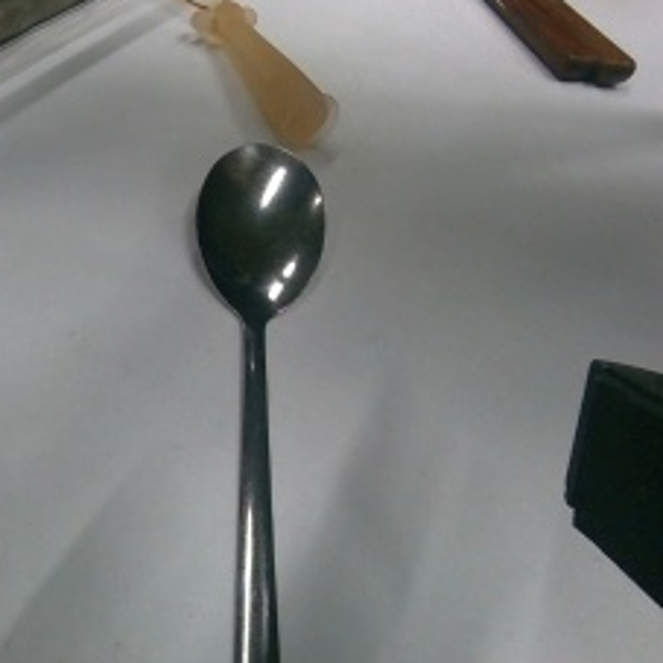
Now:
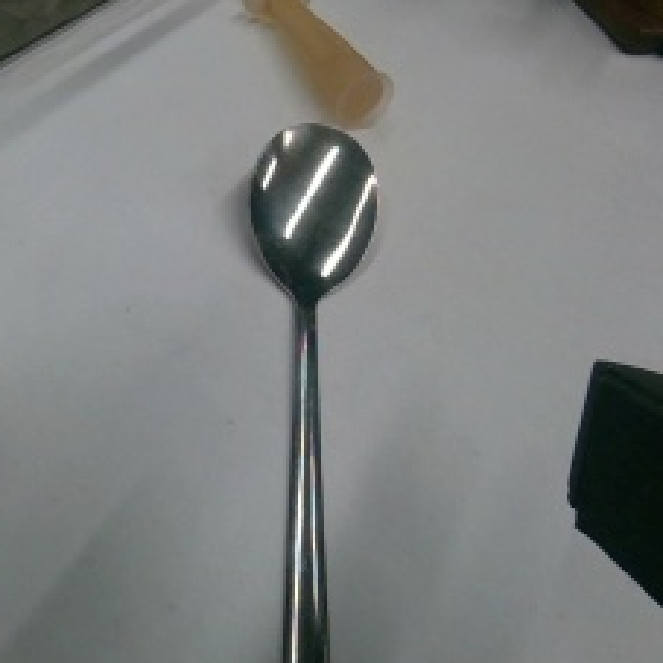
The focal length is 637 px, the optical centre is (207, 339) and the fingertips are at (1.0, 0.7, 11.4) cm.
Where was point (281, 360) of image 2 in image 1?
[231, 383]
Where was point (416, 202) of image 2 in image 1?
[362, 221]
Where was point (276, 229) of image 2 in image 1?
[223, 251]
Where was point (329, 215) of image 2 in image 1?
[277, 237]
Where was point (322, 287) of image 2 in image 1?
[271, 309]
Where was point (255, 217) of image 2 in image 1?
[203, 239]
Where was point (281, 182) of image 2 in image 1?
[229, 204]
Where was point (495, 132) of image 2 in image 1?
[437, 153]
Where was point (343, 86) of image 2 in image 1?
[289, 107]
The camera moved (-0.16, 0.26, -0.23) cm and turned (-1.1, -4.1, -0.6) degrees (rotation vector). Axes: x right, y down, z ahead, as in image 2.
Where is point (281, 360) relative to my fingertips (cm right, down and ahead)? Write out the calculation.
Same point in image 1: (231, 383)
Lens distortion: small
Corrected for the turn = (231, 383) rotated by (1.1, 4.1, 0.6) degrees = (276, 371)
Shift in y = 371 − 360 = 11 px
Pixels from centre = 371 − 339 = 32 px
Depth = (focal length × move down − pixels from centre × move ahead) ÷ shift = (637 × 0.26 − 32 × (-0.23)) ÷ 11 = (165.62 − (-7.36)) ÷ 11 = 172.98 ÷ 11 = 15.7 cm
Right of the camera = (x − centre x) × depth ÷ focal length = (281 − 207) × 15.7 ÷ 637 = 1.8 cm
Down from the camera = (y − centre y) × depth ÷ focal length = (360 − 339) × 15.7 ÷ 637 = 0.5 cm
From the fingertips = (right, down, depth) − fingertips = (1.8, 0.5, 15.7) − (1.0, 0.7, 11.4) = (0.8, -0.2, 4.3) cm
Would the fingertips close on that exact spot? no
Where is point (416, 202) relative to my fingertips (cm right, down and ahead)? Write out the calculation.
Same point in image 1: (362, 221)
Lens distortion: small
Corrected for the turn = (362, 221) rotated by (1.1, 4.1, 0.6) degrees = (413, 208)
Shift in y = 208 − 202 = 6 px, too small to triangulate
Depth ≈ 19.7 cm
Right of the camera = (x − centre x) × depth ÷ focal length = (416 − 207) × 19.7 ÷ 637 = 6.5 cm
Down from the camera = (y − centre y) × depth ÷ focal length = (202 − 339) × 19.7 ÷ 637 = -4.2 cm
From the fingertips = (right, down, depth) − fingertips = (6.5, -4.2, 19.7) − (1.0, 0.7, 11.4) = (5.5, -4.9, 8.3) cm
Would the fingertips close on that exact spot? no
